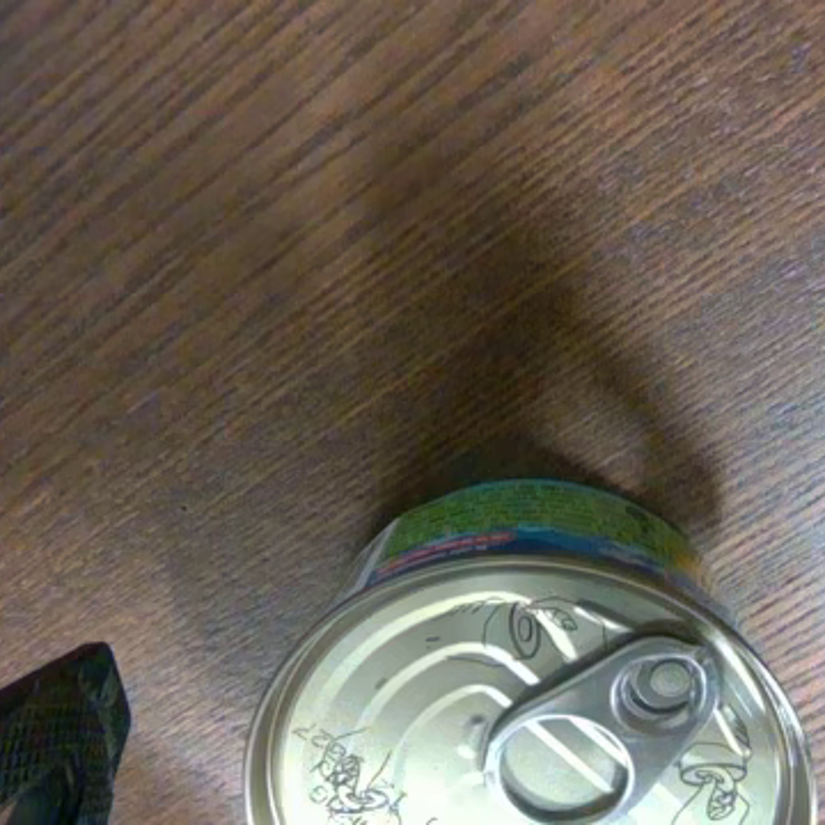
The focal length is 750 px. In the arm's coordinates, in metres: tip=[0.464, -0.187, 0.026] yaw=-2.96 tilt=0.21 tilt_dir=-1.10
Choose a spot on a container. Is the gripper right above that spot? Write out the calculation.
Container: pixel (521, 686)
Spot straight below the gripper: (509, 683)
Error right in the picture ~ 0.002 m
Error up in the picture ~ 0.000 m
Picture right, in the arm's axes = (cos(yaw), sin(yaw)) = (cos(-2.96), sin(-2.96)) = (-0.984, -0.181)
Picture up, in the arm's axes = (-sin(yaw), cos(yaw)) = (0.181, -0.984)
Move = error right * picture right + error up * picture up = 0.002 * (-0.984, -0.181) + 0.000 * (0.181, -0.984) = (-0.002, 0.000) m
New position = tip + move = (0.464, -0.187) + (-0.002, 0.000) = (0.462, -0.187) m
Distance to move = sqrt((-0.002)**2 + 0.000**2) = 0.002 m
Lined up (within 0.02 m)? 0.002 < 0.02, so yes
